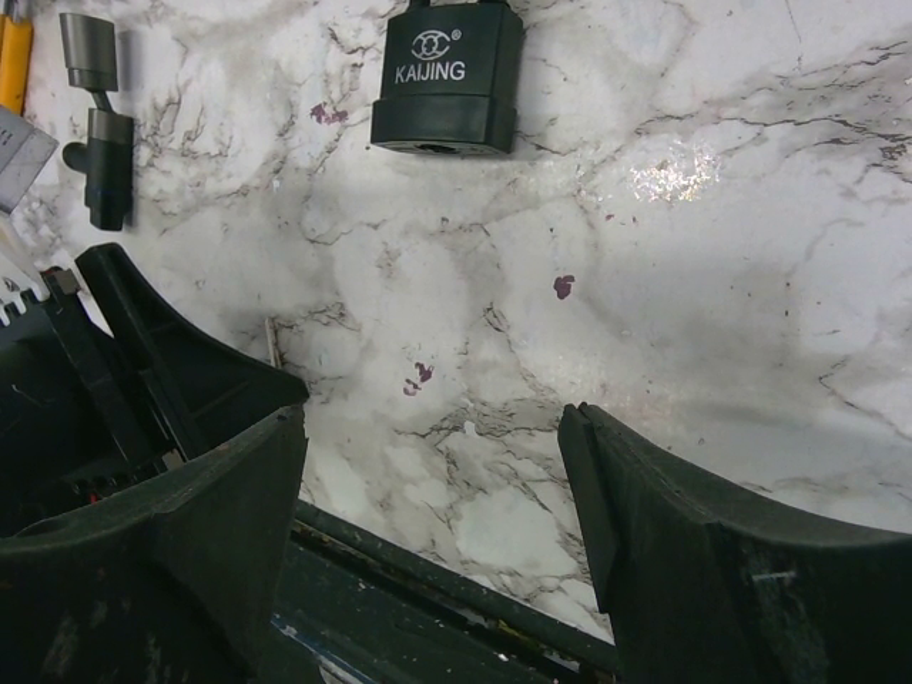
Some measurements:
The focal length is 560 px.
The black padlock @ [446, 79] sits 7.8 in from the camera.
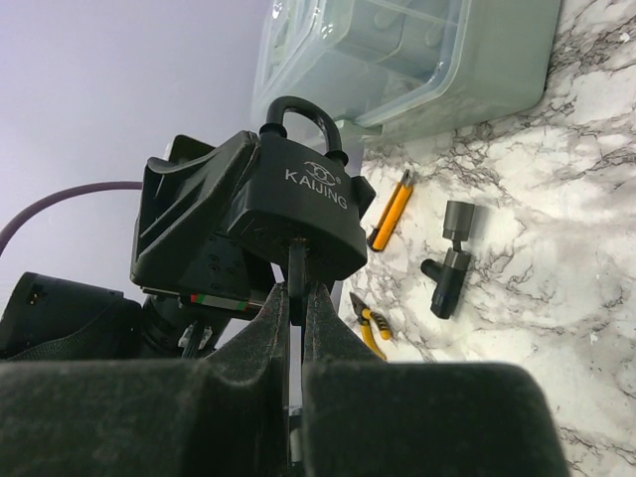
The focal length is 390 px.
The key @ [295, 264] sits 5.8 in from the camera.
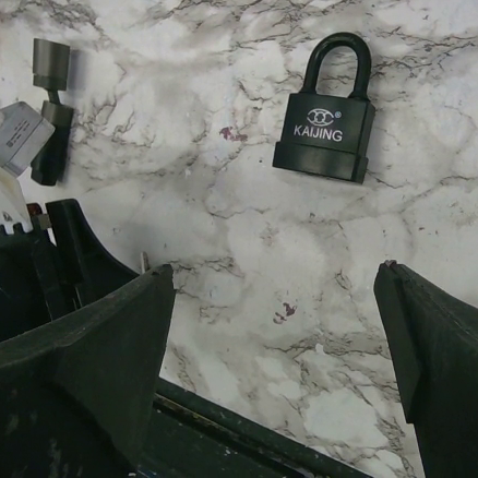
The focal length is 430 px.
The black padlock @ [325, 134] sits 9.9 in from the camera.
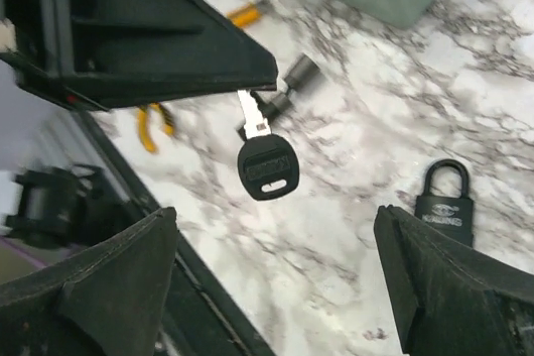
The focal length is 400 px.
The key @ [267, 167] sits 6.8 in from the camera.
